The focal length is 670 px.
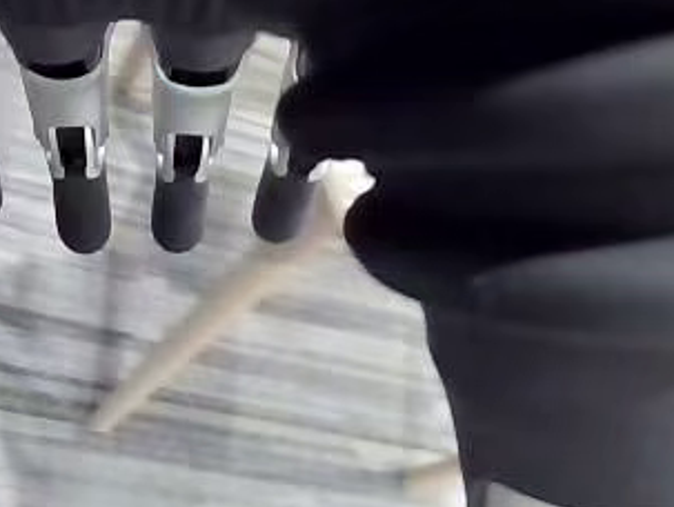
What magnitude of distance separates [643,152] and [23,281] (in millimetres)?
606

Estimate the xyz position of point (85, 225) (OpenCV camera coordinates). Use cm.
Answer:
(-6.2, -0.7, 15.8)

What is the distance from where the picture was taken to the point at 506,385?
7.2 cm

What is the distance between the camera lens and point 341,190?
1.102 ft

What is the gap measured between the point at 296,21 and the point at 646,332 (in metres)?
0.040

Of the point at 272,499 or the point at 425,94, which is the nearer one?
the point at 425,94

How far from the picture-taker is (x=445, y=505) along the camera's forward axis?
67.4 cm

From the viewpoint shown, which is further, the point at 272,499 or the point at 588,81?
the point at 272,499

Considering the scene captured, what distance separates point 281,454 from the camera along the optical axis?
0.616m

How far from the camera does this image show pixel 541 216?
6.2cm

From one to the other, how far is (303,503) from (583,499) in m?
0.570

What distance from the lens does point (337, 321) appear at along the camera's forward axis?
71.1 cm

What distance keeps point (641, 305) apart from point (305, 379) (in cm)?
61.9

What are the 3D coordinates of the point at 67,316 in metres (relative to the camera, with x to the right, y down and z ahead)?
(-0.248, 0.057, 0.580)

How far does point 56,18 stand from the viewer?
81 millimetres

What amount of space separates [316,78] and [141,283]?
1.947 feet

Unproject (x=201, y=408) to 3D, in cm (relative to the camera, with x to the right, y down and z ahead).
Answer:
(-12.6, 14.3, 60.0)

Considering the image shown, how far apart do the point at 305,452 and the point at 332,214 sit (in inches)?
14.00

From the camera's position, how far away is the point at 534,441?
7.5 cm

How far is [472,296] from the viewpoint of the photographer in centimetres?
6.5

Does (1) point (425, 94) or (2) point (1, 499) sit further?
(2) point (1, 499)
